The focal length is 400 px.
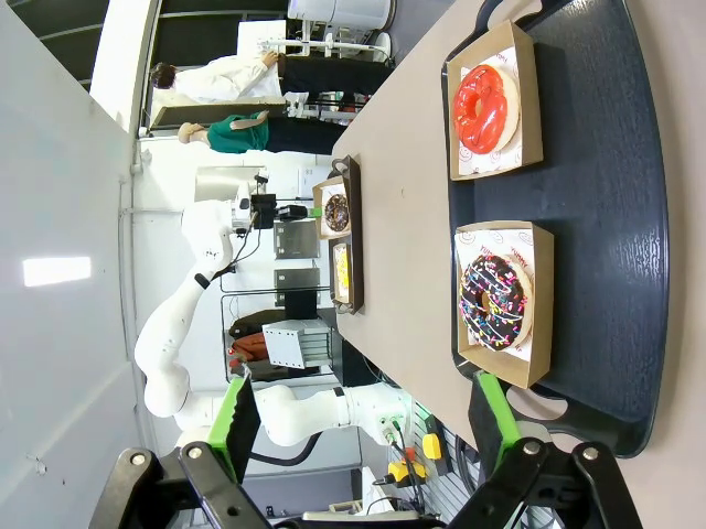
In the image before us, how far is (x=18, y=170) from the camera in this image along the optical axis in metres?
1.826

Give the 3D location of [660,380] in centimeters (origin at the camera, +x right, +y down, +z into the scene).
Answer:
(20.3, 7.1, 20.4)

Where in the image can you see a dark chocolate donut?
[337,213]

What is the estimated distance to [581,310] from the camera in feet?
0.966

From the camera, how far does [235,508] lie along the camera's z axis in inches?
3.02

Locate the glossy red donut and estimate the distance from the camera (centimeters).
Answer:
[485, 108], 35.5 centimeters

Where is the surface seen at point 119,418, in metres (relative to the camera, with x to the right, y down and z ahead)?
(-2.289, 1.409, 3.260)

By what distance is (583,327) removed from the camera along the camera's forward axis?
0.294 metres

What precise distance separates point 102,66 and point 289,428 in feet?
14.640

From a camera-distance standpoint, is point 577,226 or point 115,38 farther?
point 115,38

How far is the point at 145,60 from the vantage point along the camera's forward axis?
12.088ft

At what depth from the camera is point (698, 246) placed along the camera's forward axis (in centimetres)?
18.7

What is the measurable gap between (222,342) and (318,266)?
1418 millimetres

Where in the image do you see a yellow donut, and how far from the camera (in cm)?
[339,272], 103.0 cm

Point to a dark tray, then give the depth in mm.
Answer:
(629, 219), 242 mm

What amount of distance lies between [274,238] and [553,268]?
4.302 metres

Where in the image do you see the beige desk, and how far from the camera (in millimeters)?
[414,200], 637 millimeters

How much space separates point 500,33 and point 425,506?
1046 mm

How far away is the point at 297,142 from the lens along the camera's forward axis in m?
2.843

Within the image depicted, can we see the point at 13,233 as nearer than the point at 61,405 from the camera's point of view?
Yes

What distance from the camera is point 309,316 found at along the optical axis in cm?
274.8

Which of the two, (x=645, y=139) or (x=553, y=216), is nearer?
(x=645, y=139)
